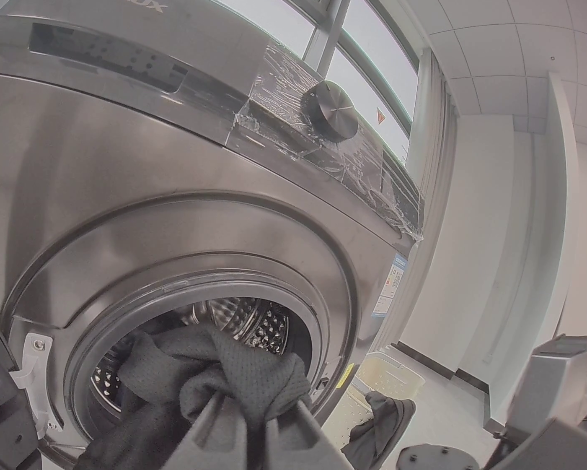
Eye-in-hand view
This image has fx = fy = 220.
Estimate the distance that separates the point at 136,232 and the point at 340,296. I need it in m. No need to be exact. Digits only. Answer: 0.25
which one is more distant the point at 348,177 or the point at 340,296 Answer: point at 340,296
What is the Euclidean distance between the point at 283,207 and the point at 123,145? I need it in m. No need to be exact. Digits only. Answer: 0.13
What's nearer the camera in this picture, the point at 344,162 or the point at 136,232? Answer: point at 136,232
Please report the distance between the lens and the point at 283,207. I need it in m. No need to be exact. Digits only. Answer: 0.19
